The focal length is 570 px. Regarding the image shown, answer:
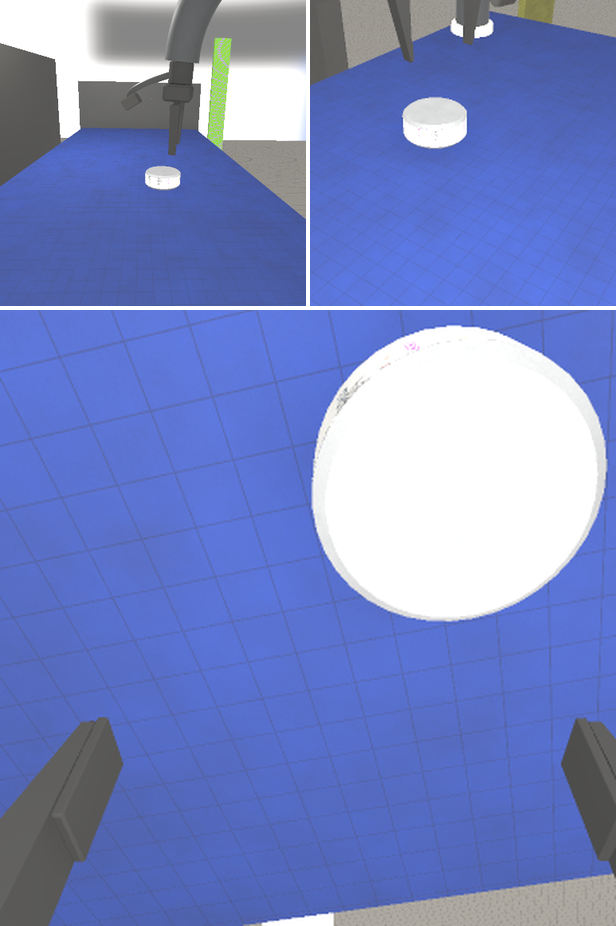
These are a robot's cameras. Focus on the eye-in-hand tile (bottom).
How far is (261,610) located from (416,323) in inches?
4.47

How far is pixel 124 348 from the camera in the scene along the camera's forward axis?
17.6 cm

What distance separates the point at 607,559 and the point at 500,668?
0.200 ft

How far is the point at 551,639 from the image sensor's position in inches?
8.91

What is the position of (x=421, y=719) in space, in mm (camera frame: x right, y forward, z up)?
(51, 253, -46)

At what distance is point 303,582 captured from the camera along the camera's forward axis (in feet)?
0.711

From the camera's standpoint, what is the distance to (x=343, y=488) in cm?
16.0

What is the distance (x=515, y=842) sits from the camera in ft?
0.979

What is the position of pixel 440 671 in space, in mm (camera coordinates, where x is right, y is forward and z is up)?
(56, 237, -23)

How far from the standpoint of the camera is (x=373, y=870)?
31.4cm

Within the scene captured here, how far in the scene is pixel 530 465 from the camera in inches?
6.03

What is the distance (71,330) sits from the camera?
174 mm

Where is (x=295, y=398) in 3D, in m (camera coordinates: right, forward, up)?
(-0.004, 0.181, 0.069)

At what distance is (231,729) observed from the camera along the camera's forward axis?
260mm
